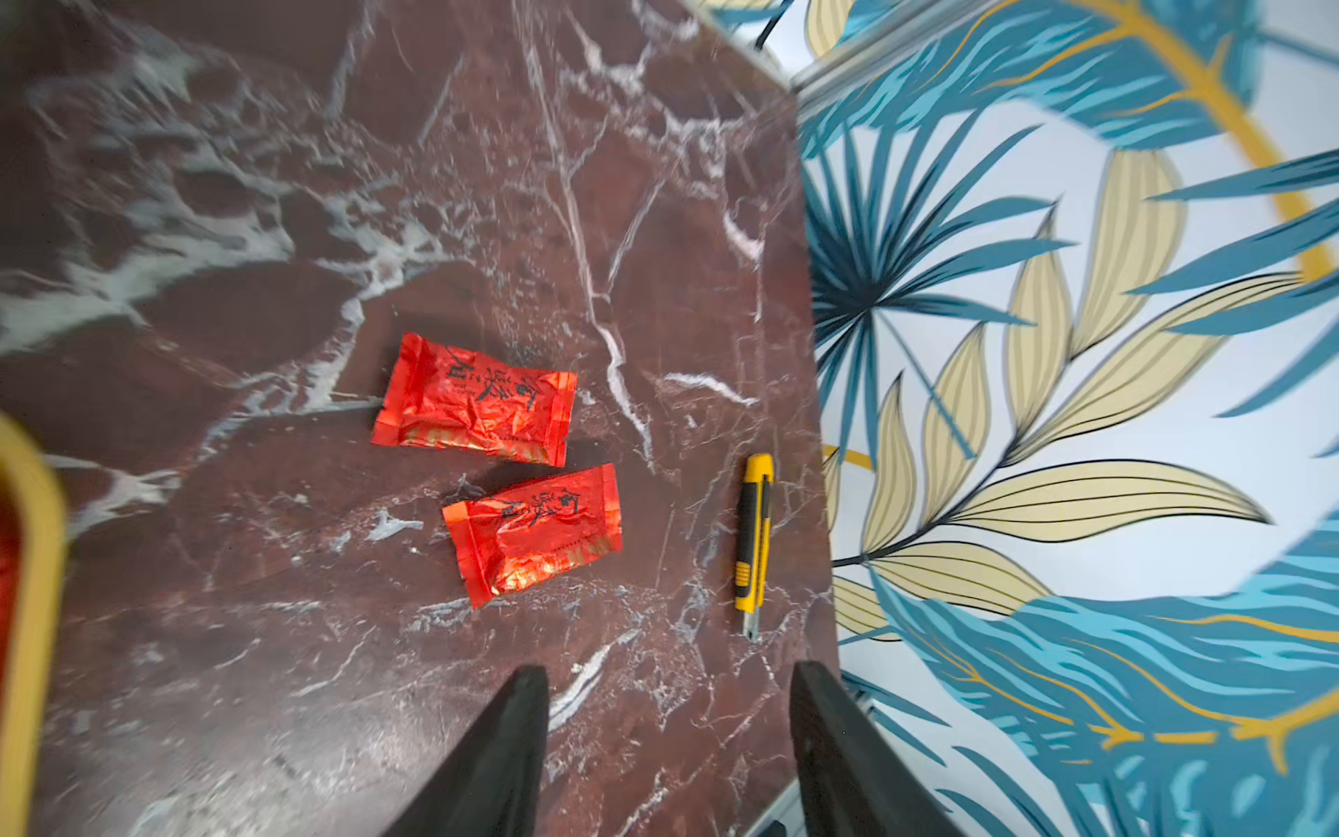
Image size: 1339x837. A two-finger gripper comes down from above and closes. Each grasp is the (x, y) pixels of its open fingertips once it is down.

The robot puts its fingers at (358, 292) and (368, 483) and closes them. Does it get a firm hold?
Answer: No

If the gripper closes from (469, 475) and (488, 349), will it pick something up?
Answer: Yes

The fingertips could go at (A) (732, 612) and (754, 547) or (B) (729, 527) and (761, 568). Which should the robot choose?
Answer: B

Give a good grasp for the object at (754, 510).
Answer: [[727, 501], [766, 570]]

